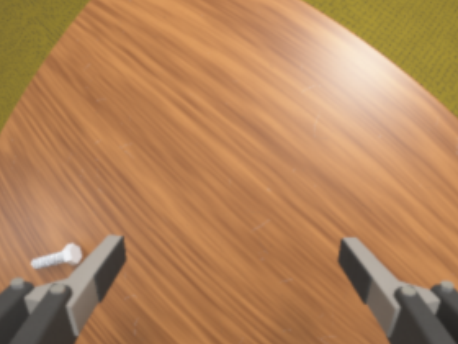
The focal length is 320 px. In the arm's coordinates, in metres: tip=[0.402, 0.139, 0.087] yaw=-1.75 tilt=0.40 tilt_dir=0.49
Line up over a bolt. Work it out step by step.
Bolt: pixel (69, 254)
Going straight down, the gripper lands at: (265, 230)
Gap right in the image ≈ -0.157 m
Gap up in the image ≈ -0.030 m
Image right, in the arm's axes = (cos(yaw), sin(yaw)) = (cos(-1.75), sin(-1.75)) = (-0.178, -0.984)
Image up, in the arm's axes = (-sin(yaw), cos(yaw)) = (0.984, -0.178)
Move = gap right × image right + gap up × image up = -0.157 × (-0.178, -0.984) + (-0.030) × (0.984, -0.178) = (-0.002, 0.160) m
Target = tip + move = (0.402, 0.139) + (-0.002, 0.160) = (0.400, 0.299) m
Distance to move = √((-0.002)² + 0.160²) = 0.160 m
Lined up before moving (within 0.02 m)? 0.160 ≥ 0.02, so no
